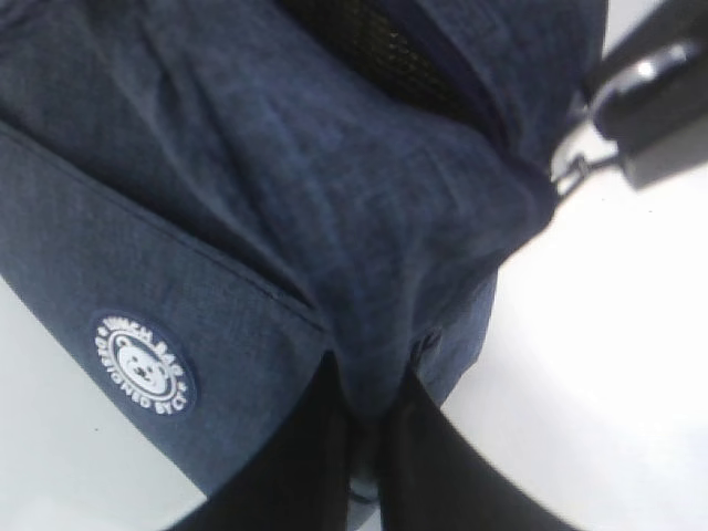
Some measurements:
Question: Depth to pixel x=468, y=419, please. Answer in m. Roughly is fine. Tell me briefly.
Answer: The z-distance from the camera to pixel x=468, y=419 is 0.24 m.

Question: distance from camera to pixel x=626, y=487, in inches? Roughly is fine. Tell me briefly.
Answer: Along the camera's viewing axis, pixel x=626, y=487 is 9 in out.

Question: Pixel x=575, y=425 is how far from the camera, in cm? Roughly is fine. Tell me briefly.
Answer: In camera coordinates, pixel x=575, y=425 has a depth of 25 cm.

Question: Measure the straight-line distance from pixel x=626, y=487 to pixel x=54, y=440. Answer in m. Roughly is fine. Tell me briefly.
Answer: Measured point to point, pixel x=626, y=487 and pixel x=54, y=440 are 0.24 m apart.

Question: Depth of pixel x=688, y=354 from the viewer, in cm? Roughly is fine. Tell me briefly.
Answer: The distance between the lens and pixel x=688, y=354 is 27 cm.

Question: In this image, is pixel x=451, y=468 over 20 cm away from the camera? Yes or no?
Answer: no

